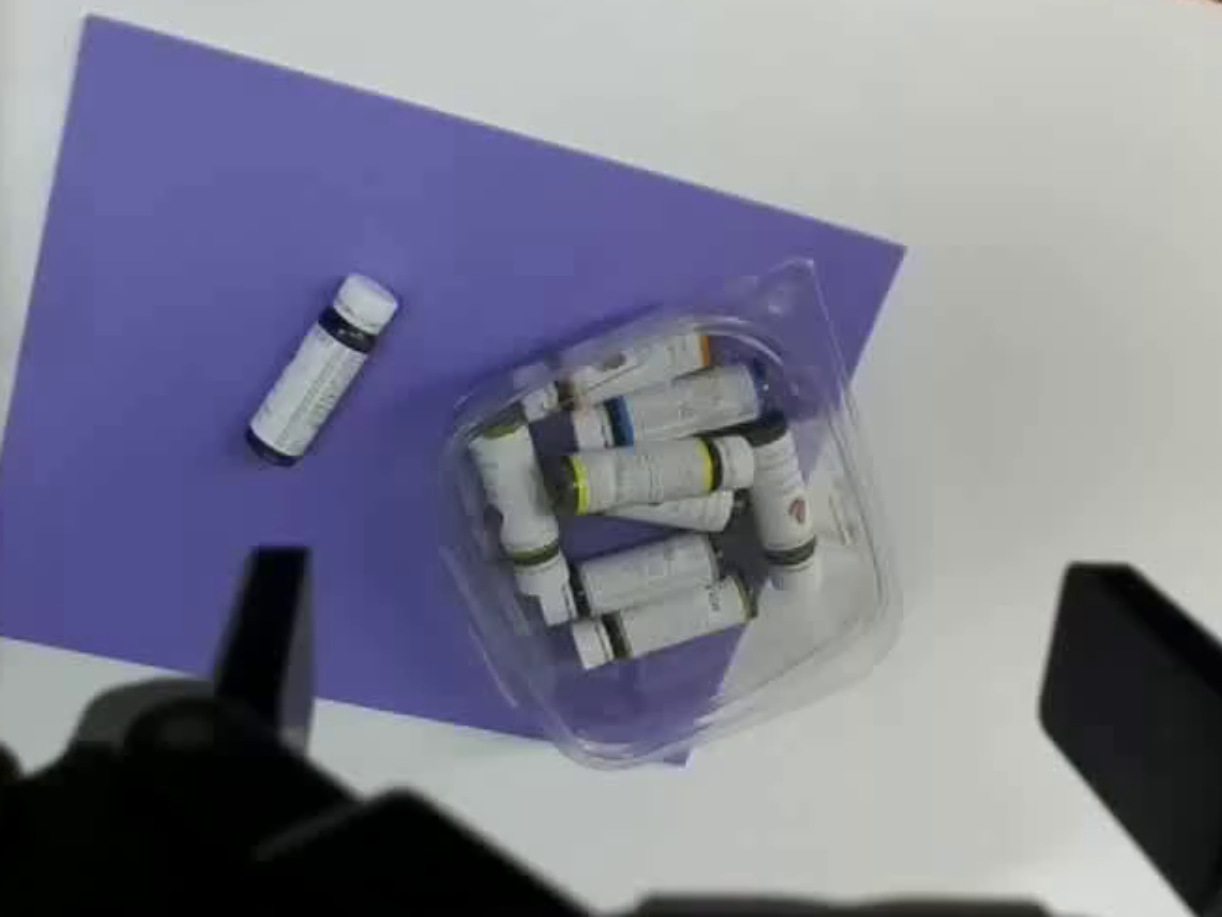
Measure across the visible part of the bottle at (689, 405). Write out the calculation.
Actual size ~ 7.4 cm
Edge pixels: (575, 434), (758, 388)
Size in the image = sqrt((758 - 575)**2 + (434 - 388)**2) = 189 px
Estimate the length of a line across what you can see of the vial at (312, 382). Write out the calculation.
Actual size ~ 8.0 cm
Edge pixels: (263, 456), (377, 285)
Size in the image = sqrt((377 - 263)**2 + (456 - 285)**2) = 206 px
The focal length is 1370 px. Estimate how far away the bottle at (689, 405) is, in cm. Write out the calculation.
Depth = focal length * actual size / size in the image = 1370 * 7.4 / 189 = 53.6 cm
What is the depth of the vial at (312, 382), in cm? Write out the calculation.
Depth = focal length * actual size / size in the image = 1370 * 8.0 / 206 = 53.2 cm
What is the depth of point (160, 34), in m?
0.488
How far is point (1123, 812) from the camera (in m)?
0.144
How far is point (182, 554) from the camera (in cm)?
57.6
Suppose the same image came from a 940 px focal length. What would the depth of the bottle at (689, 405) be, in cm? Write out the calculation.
Depth = focal length * actual size / size in the image = 940 * 7.4 / 189 = 36.8 cm
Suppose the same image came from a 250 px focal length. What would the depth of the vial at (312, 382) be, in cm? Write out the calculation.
Depth = focal length * actual size / size in the image = 250 * 8.0 / 206 = 9.7 cm
